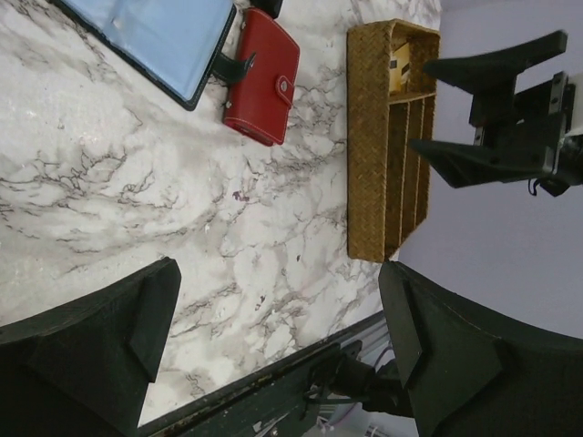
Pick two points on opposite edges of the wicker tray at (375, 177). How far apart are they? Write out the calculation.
Actual size ≈ 35.6 cm
Edge pixels: (393, 20), (393, 252)
Size in the image = 252 - 20 = 232 px
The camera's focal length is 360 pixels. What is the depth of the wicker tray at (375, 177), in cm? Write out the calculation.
Depth = focal length × actual size / size in the image = 360 × 35.6 / 232 = 55.2 cm
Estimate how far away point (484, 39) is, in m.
0.801
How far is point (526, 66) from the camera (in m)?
0.345
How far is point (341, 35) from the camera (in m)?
0.466
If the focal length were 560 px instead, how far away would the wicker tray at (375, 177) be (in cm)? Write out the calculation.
Depth = focal length × actual size / size in the image = 560 × 35.6 / 232 = 85.9 cm
